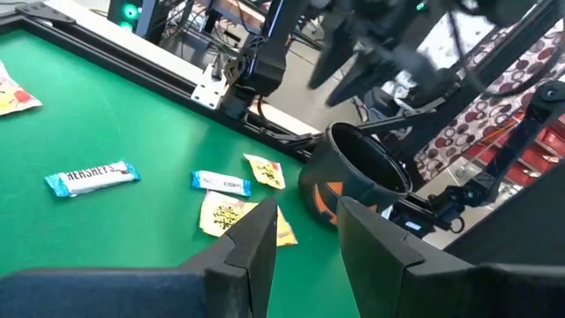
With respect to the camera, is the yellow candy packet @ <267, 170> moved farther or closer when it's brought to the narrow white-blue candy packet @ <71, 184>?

closer

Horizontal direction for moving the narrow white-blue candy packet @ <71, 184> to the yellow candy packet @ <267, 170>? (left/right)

right

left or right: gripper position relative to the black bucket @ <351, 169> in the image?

left

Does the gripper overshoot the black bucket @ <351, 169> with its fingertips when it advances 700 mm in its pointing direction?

yes

